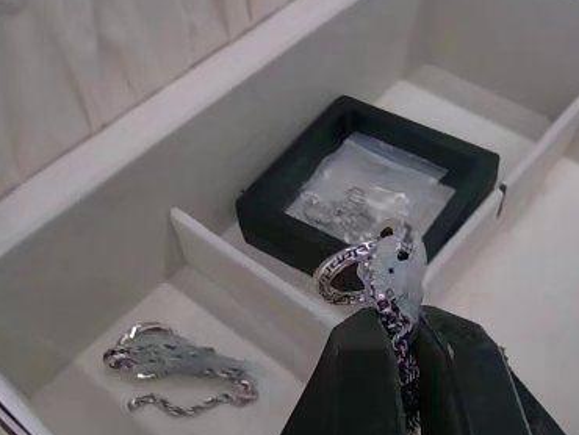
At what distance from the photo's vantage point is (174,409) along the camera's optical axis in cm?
18.7

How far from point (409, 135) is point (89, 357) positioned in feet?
0.441

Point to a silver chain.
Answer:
[376,268]

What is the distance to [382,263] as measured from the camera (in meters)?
0.094

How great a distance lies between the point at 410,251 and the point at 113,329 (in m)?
0.137

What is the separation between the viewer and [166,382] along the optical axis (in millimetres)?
193

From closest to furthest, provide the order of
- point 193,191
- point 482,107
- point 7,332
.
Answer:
point 7,332
point 193,191
point 482,107

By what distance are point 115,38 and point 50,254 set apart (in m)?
0.068

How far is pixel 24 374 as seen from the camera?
18.5 cm

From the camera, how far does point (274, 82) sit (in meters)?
0.215

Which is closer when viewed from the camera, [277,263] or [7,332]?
[7,332]

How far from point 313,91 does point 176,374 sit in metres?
0.112

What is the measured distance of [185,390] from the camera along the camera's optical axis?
19.1 cm

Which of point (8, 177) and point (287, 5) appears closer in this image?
point (8, 177)

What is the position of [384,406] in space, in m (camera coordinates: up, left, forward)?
(-0.021, -0.011, 0.067)

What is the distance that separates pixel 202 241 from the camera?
196 millimetres

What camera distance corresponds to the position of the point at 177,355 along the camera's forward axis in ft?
0.630

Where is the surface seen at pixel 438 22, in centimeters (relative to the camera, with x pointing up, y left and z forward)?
(8.1, -6.3, 26.1)
